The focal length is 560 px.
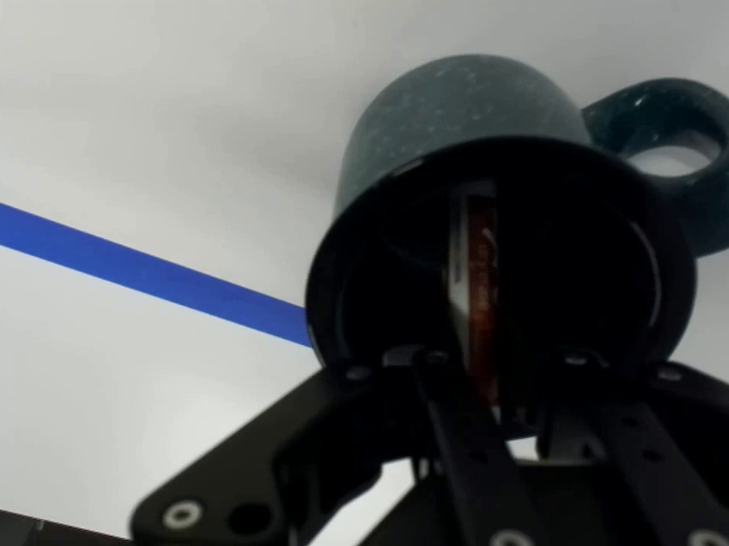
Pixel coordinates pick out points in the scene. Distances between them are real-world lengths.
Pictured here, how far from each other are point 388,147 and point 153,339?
0.185m

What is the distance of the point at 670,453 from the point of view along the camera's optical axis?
0.088m

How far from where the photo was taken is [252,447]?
0.097 m

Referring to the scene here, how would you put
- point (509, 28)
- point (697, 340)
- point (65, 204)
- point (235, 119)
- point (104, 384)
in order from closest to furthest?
point (509, 28) < point (235, 119) < point (65, 204) < point (697, 340) < point (104, 384)

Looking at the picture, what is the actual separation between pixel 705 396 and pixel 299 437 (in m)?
0.080

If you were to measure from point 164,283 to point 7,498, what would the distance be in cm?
23.1

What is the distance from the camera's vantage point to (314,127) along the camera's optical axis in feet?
0.694

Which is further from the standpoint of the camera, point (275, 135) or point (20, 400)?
point (20, 400)

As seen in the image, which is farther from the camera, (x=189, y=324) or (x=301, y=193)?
(x=189, y=324)

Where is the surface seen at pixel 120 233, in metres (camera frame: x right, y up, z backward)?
(-0.106, 0.017, -0.243)

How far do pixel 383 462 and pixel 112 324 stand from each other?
199 mm

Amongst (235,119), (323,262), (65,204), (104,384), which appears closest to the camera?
(323,262)

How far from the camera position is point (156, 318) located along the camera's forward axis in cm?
27.1

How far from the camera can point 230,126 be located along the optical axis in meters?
0.213

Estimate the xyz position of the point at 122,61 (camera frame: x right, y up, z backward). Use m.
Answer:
(-0.086, 0.075, -0.200)

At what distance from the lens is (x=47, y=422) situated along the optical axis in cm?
32.1

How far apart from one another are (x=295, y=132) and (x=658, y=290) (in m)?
0.136

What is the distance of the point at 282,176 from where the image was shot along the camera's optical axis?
0.736 ft

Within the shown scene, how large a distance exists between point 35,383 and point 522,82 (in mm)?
287

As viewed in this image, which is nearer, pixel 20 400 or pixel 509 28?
pixel 509 28

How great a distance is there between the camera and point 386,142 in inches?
6.00

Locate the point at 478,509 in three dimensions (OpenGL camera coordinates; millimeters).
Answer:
(15, -32, -74)

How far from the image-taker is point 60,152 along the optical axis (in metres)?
0.222
